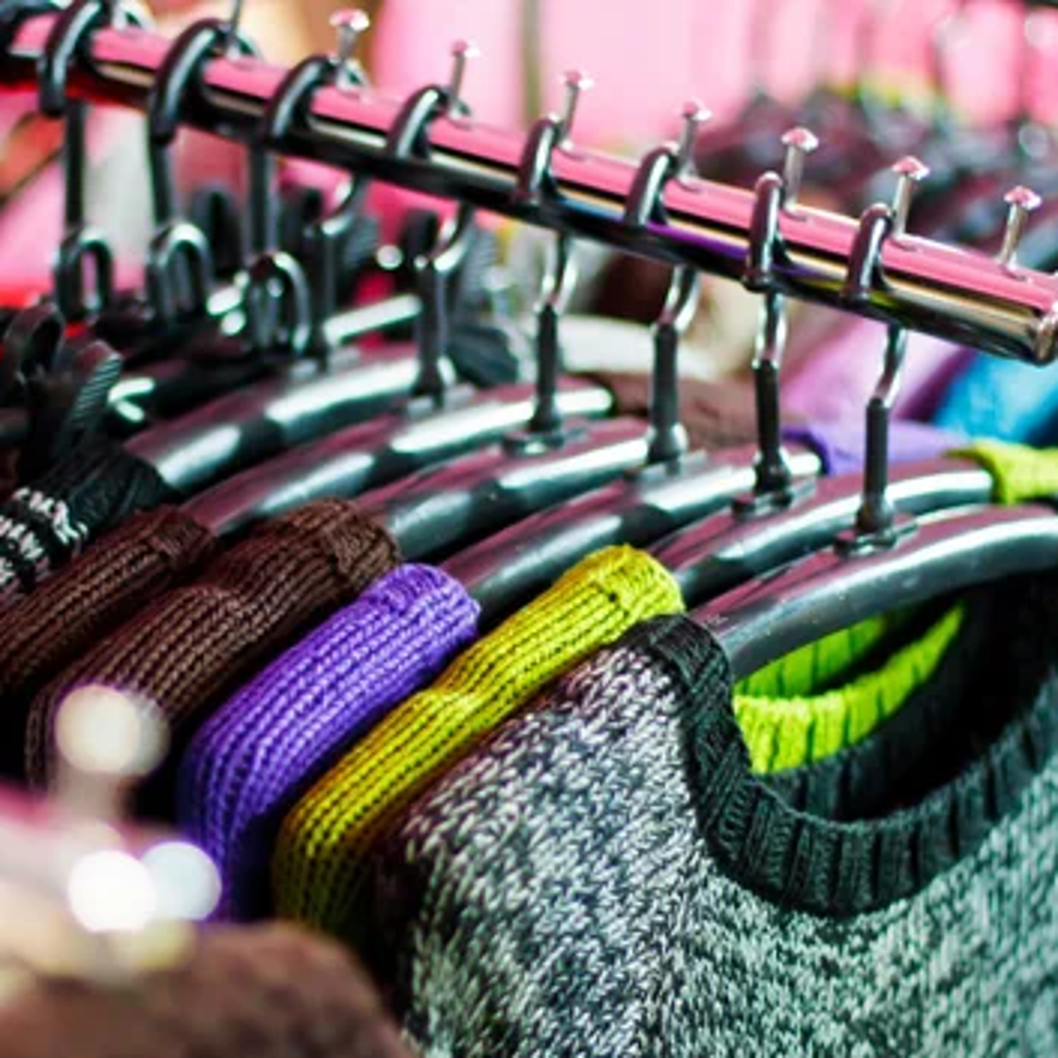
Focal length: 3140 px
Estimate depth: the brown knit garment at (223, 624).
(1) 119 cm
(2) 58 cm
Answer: (1)
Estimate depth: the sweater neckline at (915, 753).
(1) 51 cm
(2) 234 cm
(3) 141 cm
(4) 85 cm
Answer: (3)
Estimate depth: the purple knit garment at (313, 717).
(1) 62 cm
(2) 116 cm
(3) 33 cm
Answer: (2)
